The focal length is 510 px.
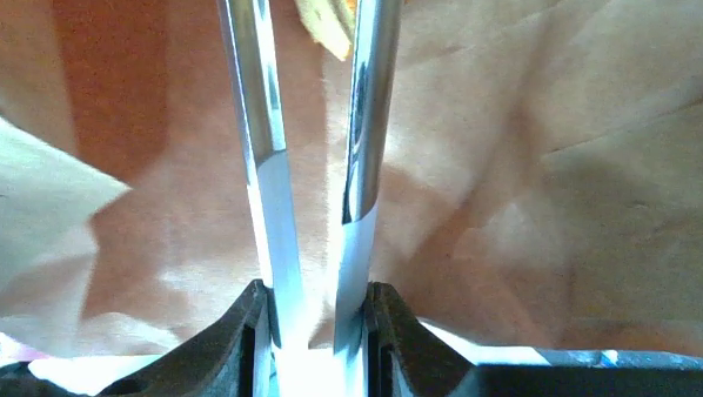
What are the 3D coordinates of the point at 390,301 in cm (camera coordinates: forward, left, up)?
(12.4, -1.0, -2.5)

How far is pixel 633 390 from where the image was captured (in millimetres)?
33

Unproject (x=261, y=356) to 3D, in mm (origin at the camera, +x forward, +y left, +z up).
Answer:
(110, 20, -35)

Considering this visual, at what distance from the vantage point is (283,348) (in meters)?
0.142

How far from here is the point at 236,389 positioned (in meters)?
0.084

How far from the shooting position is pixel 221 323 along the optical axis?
106mm

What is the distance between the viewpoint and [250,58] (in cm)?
11.1

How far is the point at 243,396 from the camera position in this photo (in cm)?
9.0

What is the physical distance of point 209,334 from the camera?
0.100 meters

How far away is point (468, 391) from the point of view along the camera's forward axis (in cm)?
3.9

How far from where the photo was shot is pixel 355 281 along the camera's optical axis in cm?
12.9

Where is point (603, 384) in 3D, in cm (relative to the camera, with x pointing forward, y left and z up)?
(3.4, -1.7, -1.3)
